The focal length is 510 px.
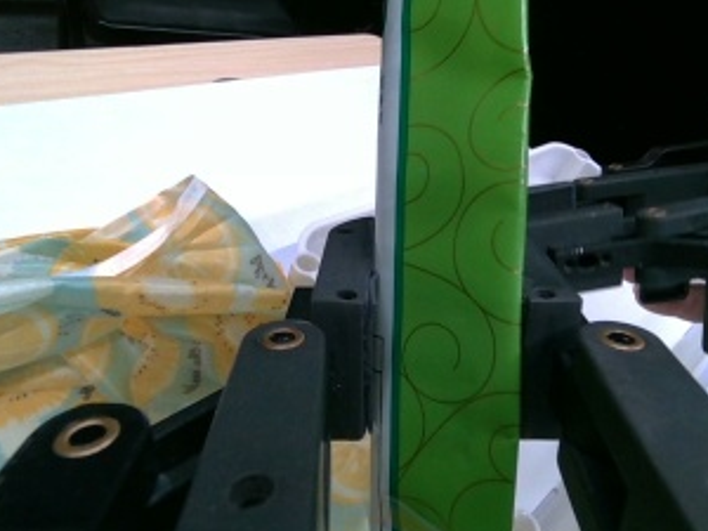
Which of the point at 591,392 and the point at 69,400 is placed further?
the point at 69,400

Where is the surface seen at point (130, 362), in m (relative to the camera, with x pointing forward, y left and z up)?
(0.226, 0.095, -0.041)

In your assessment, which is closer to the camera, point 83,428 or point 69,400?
point 83,428

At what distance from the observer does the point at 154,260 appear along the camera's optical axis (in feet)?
0.679

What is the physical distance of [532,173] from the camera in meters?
0.450

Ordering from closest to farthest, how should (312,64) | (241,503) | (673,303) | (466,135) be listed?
(241,503)
(466,135)
(673,303)
(312,64)

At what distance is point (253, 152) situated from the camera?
386mm

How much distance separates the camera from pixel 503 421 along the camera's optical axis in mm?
73

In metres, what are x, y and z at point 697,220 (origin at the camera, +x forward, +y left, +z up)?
(0.127, -0.090, 0.012)

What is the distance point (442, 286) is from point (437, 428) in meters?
0.021

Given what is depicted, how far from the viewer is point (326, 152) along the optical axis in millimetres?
412

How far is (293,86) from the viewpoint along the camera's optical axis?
18.23 inches

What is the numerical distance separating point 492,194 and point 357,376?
34mm

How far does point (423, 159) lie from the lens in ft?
0.244

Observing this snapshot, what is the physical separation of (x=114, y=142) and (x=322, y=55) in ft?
0.876

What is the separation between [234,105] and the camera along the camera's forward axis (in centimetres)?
41.8

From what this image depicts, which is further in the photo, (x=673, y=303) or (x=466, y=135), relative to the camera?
(x=673, y=303)

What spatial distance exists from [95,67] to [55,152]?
0.128 metres

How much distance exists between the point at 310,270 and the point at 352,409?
204mm

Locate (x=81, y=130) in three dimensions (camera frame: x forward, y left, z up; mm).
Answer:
(350, 179, 89)

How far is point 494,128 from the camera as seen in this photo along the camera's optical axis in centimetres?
7.3

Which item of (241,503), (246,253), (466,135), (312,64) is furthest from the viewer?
(312,64)
